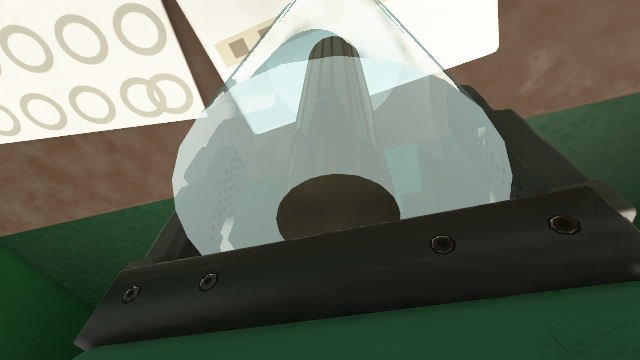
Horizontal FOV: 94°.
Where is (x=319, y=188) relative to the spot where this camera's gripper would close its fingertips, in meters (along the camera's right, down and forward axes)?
(-0.009, 0.025, -0.062)

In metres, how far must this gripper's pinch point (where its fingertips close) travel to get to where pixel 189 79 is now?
0.360

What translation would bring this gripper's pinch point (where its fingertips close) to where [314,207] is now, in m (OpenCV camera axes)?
(-0.011, 0.031, -0.057)

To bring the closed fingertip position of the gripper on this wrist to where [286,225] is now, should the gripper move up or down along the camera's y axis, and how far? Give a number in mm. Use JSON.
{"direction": "down", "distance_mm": 37}

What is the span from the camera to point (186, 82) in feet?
1.417

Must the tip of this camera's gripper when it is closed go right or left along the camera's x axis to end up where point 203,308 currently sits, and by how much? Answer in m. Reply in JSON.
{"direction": "left", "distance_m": 0.033}

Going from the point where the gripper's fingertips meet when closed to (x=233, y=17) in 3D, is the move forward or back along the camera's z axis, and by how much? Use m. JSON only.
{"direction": "forward", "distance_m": 0.158}

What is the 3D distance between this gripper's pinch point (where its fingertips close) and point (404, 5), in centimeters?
22.2

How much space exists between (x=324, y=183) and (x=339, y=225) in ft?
0.059

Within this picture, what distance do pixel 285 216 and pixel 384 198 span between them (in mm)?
32

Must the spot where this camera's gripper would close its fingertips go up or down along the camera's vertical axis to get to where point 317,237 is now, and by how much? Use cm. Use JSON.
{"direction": "down", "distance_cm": 3.5}

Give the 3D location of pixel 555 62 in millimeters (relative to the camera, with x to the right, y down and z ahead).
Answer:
(316, -158, 404)

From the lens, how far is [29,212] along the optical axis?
24.38 inches

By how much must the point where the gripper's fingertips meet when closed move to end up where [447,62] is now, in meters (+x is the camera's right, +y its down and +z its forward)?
(0.130, -0.106, 0.177)

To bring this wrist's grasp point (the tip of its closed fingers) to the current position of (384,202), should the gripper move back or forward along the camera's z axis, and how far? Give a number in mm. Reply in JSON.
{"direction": "back", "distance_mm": 59}

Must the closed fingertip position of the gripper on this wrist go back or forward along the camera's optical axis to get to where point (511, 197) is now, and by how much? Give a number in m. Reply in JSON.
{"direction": "back", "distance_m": 0.063}

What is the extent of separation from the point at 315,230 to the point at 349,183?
0.073 feet

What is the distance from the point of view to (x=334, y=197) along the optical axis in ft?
0.298

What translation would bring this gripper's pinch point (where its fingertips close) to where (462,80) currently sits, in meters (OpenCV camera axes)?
(0.191, -0.118, 0.273)

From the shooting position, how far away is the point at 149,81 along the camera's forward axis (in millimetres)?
433
